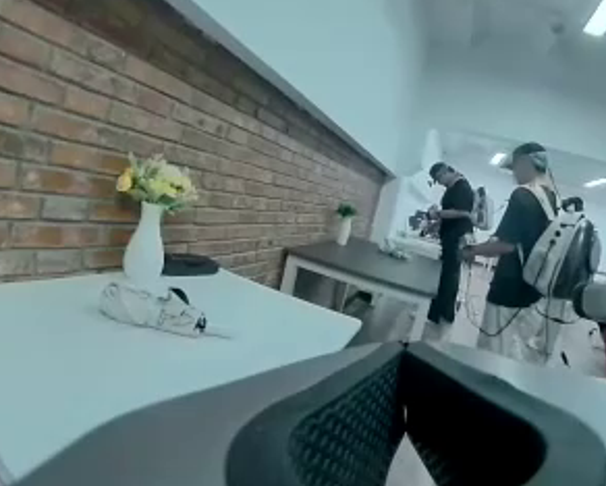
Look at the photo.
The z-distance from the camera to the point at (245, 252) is 136.9 cm.
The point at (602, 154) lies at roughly 210.2 cm from the camera.
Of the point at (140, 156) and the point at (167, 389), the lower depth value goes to the point at (167, 389).
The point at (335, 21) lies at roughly 109.6 cm from the camera.
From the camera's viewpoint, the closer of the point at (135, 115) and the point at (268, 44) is the point at (135, 115).
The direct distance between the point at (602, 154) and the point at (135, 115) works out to 367.4 cm.
